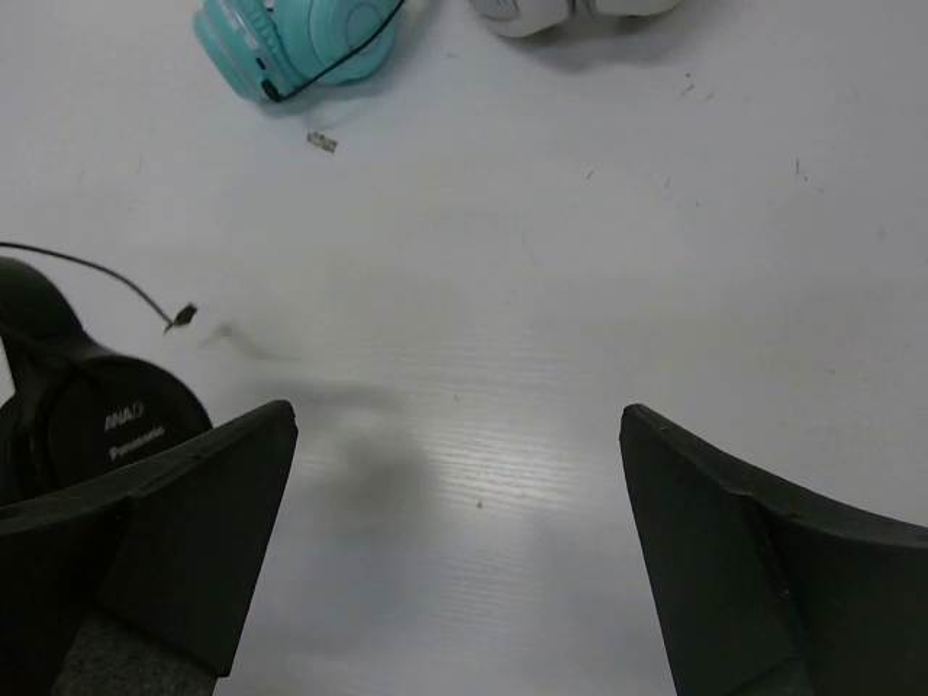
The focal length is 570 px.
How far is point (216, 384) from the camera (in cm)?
38.3
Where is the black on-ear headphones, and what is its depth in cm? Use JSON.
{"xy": [92, 409], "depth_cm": 19.4}
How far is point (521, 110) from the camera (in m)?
0.383
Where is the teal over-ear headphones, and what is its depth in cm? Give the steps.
Pixel: (295, 44)
Edge pixels: (206, 51), (389, 51)
Apparent size = 389 − 206 = 183 px
Real size ≈ 12.8 cm
Depth = focal length × real size ÷ apparent size = 570 × 12.8 ÷ 183 = 39.9 cm
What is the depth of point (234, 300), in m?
0.401
